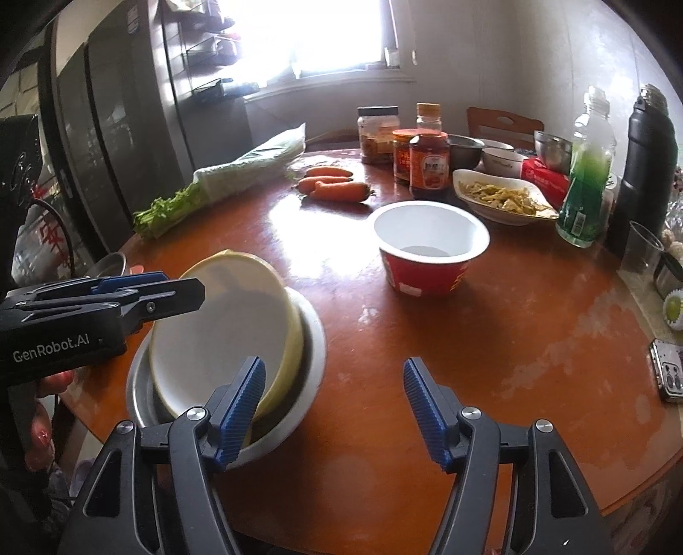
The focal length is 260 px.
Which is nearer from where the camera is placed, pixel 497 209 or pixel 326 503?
pixel 326 503

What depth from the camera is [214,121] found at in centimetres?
91.0

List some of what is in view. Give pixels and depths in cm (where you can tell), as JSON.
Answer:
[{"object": "red paper bowl", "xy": [427, 256]}, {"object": "phone", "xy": [670, 376]}, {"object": "yellow bowl", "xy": [222, 329], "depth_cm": 17.4}]

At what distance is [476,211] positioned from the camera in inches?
12.75

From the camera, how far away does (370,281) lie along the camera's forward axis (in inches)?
9.82

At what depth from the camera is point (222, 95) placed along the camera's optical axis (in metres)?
0.751

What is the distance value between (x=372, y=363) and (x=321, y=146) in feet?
4.376

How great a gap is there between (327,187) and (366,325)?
0.852 feet

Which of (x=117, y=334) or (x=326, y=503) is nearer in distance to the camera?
(x=117, y=334)

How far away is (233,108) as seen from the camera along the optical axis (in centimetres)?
102.6

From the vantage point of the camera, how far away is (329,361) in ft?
0.620

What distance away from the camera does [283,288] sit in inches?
5.67

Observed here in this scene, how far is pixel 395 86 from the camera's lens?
3.304 feet

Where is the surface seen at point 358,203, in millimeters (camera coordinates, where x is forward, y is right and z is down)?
(386, 33, -136)

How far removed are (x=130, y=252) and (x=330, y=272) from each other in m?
0.420

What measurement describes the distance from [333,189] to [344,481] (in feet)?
1.212

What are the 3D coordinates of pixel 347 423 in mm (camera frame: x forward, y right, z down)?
(152, 6, 83)

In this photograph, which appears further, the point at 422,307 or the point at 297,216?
the point at 297,216
